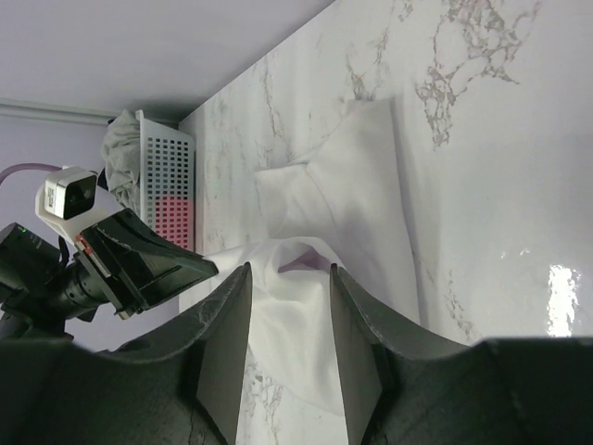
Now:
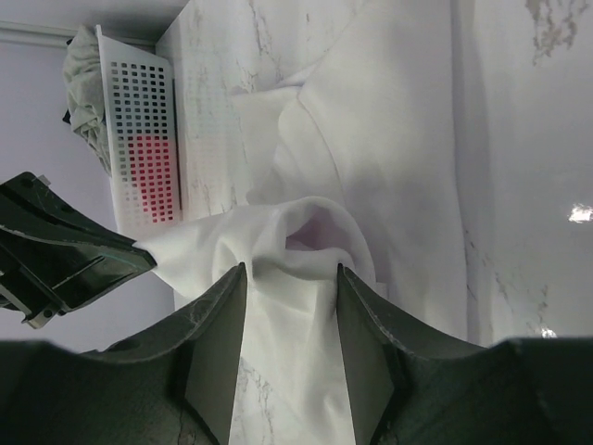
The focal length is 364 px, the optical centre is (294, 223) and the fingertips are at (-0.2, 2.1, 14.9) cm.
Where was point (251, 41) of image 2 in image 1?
[267, 127]
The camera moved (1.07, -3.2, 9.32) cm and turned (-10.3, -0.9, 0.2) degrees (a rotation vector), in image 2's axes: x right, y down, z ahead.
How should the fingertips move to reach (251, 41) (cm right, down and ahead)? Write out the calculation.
Match in image 1: (267, 127)
Lens distortion: small
Corrected for the turn = (267, 127) rotated by (10.3, 0.9, -0.2) degrees = (271, 53)
Disparity in x = 271 − 251 = 20 px
Pixels from centre = 271 − 294 = -23 px
Depth = (focal length × move right − pixels from centre × move ahead) / disparity = (364 × 1.07 − (-23) × 9.32) / 20 = (389.48 − (-214.36)) / 20 = 603.84 / 20 = 30.2 cm
Right of the camera ≈ -3.6 cm
Down from the camera ≈ -15.3 cm
From the fingertips = (right, down, depth) − fingertips = (-3.6, -15.3, 30.2) − (-0.2, 2.1, 14.9) = (-3.4, -17.4, 15.3) cm
Between the fingers? no
